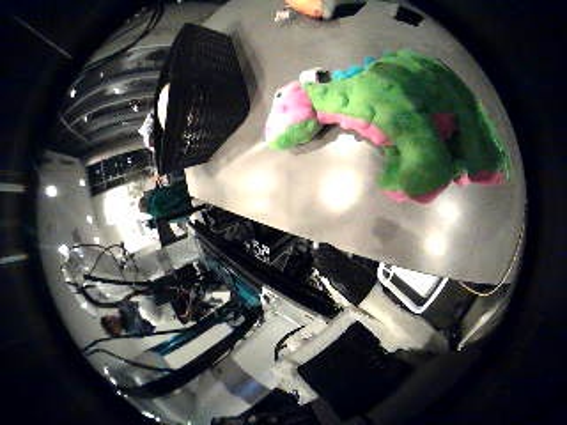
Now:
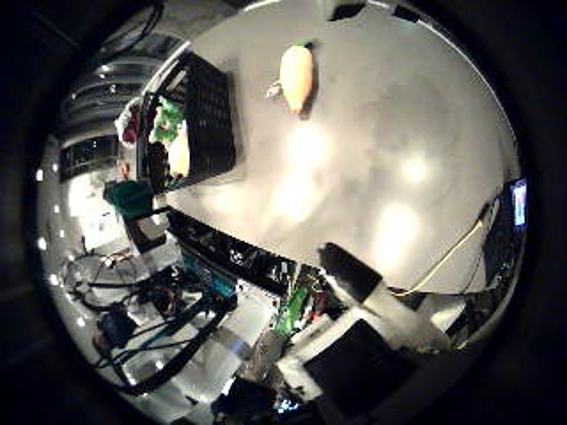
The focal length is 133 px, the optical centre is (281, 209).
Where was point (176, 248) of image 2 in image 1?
[196, 243]
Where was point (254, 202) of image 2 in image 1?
[281, 158]
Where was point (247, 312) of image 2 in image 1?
[272, 338]
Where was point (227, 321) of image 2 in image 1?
[243, 345]
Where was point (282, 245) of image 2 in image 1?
[336, 228]
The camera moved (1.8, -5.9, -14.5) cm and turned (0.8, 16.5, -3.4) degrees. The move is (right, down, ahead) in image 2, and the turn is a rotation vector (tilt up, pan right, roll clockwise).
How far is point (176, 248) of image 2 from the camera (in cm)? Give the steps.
In image 1: (196, 243)
Lens distortion: too large to triangulate
Estimated depth: about 48.2 cm
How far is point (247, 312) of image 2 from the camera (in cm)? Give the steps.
In image 1: (272, 338)
Lens distortion: too large to triangulate
Estimated depth: about 30.0 cm
